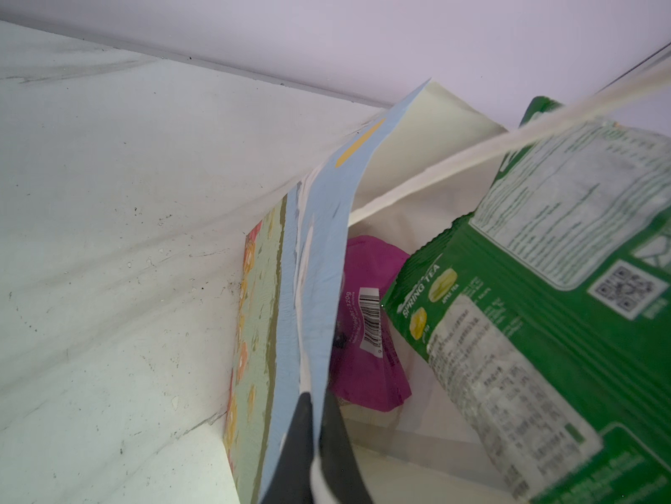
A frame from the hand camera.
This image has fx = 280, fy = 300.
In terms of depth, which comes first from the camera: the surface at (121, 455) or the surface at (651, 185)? The surface at (651, 185).
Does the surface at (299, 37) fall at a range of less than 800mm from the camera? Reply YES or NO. YES.
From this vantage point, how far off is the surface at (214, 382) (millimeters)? Around 295mm.
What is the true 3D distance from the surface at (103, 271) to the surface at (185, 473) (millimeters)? Around 206mm.
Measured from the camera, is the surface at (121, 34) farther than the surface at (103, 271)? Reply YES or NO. YES.
